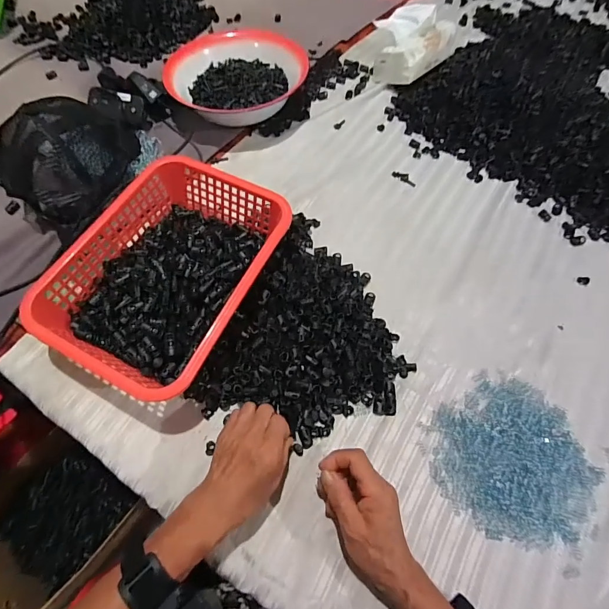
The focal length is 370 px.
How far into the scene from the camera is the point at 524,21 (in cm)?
87.6

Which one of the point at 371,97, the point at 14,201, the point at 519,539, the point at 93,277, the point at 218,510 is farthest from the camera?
the point at 371,97

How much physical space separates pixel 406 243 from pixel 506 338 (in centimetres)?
19.3

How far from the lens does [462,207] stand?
0.62 meters

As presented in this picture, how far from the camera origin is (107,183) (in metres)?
0.54

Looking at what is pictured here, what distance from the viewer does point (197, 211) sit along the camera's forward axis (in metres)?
0.55

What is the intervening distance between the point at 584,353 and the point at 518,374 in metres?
0.10

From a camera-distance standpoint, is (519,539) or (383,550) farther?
(519,539)

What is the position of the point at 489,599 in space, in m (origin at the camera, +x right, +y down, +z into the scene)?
(0.182, 0.295, 0.386)

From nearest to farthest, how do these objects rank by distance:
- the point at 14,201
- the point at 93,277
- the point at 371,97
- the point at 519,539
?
the point at 519,539 → the point at 93,277 → the point at 14,201 → the point at 371,97

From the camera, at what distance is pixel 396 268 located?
1.833ft

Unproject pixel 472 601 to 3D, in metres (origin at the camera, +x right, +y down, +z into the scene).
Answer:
(0.164, 0.295, 0.382)

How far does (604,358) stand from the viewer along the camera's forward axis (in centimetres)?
50.6

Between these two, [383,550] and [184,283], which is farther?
[184,283]

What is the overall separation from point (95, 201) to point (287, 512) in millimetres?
481

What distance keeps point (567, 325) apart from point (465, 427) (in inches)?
8.68

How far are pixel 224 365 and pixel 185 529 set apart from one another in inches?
6.82

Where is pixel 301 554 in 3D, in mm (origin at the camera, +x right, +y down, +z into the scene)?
(-5, 255, 381)

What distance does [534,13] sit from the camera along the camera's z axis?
2.929 feet

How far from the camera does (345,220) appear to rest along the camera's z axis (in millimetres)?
592

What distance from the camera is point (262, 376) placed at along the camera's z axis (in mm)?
438

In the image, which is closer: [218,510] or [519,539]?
[218,510]

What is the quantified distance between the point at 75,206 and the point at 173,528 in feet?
1.42
